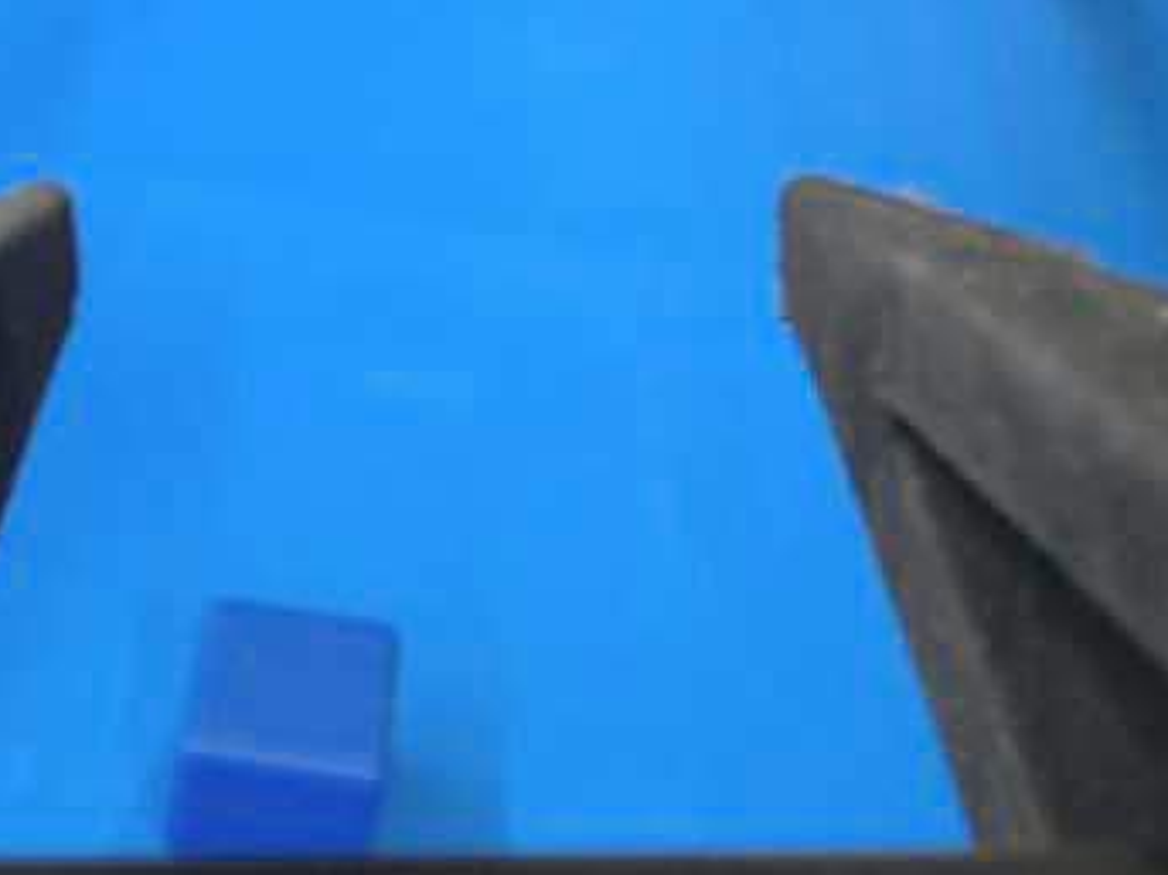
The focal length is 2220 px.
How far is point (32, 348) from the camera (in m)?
0.148
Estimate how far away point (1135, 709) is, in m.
0.121
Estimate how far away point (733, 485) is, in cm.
56.4
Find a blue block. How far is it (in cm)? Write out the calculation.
Pixel: (287, 730)
Edge pixels: (186, 724), (388, 753)
Span in pixels = √((388 − 186)² + (753 − 724)²) = 204 px
Physical span ≈ 3.9 cm
Depth = focal length × physical span ÷ span in pixels = 2220 × 3.9 ÷ 204 = 42.4 cm
